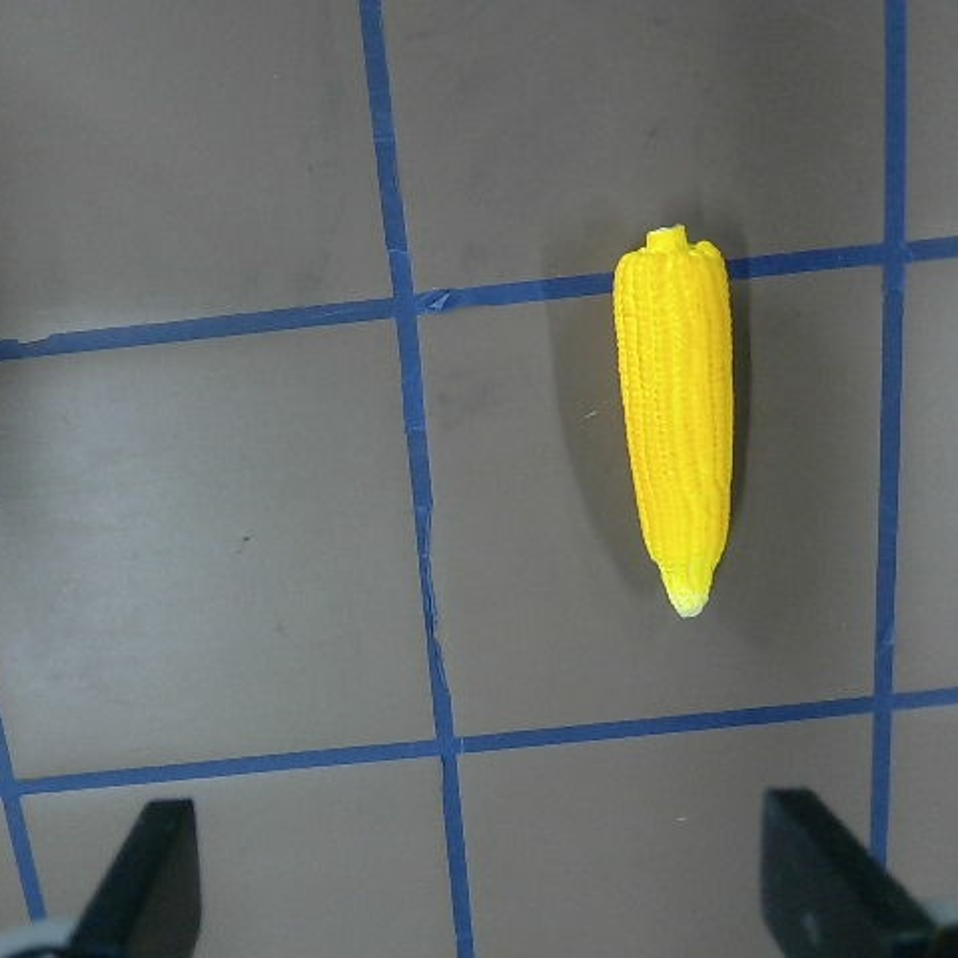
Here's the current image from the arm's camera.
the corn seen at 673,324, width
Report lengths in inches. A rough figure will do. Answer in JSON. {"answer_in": 2}
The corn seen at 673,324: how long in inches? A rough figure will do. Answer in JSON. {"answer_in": 7}
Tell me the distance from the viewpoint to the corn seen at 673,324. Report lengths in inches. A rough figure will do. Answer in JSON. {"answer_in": 16}
